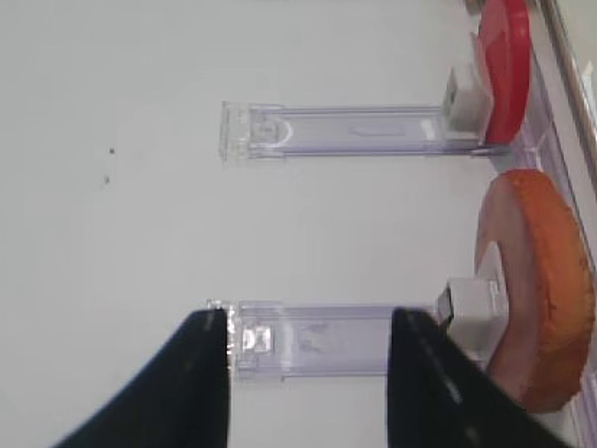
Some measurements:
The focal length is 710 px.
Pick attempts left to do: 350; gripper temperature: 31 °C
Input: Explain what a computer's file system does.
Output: A file system organises how data is stored, named and retrieved on a storage device.
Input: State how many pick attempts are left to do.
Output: There are 350 pick attempts left to do.
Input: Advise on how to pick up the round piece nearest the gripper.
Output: Grip the white block attached to its side and lift it gently without knocking the clear plastic strip.
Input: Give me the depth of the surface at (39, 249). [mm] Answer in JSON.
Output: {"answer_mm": 366}
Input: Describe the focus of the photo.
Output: Slightly soft and blurry
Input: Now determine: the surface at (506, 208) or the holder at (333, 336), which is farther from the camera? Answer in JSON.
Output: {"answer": "holder at (333, 336)"}
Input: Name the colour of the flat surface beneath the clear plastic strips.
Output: White
